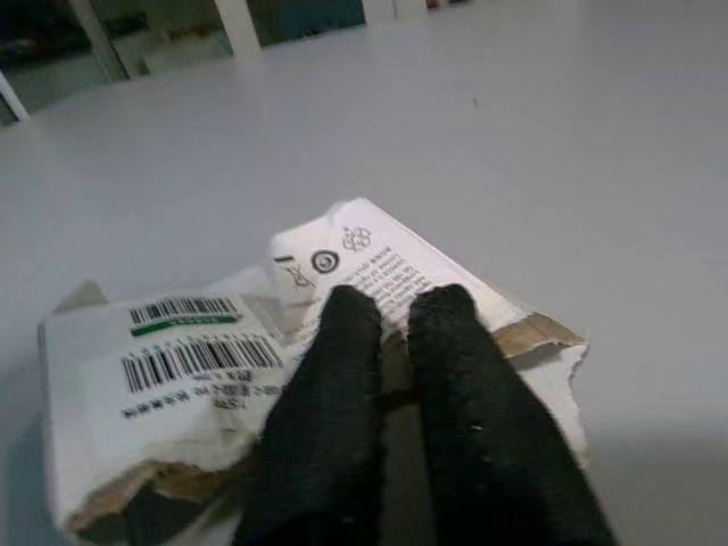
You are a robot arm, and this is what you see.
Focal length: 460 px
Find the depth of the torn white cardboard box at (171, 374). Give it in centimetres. ~9.9cm
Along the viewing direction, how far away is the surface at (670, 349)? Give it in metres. ~0.095m
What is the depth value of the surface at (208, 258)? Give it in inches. ~6.7in
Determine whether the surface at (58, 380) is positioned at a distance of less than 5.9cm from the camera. no
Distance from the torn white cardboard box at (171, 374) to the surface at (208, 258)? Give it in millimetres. ~78mm
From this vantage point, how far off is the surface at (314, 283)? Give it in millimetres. ~139mm
